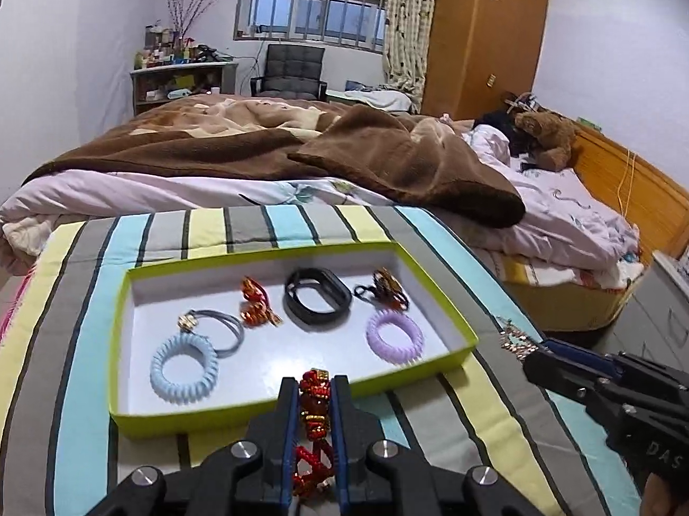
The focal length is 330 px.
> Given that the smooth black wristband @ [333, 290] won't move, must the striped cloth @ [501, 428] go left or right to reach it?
left
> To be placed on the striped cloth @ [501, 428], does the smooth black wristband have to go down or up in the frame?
down
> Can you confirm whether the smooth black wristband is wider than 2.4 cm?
yes
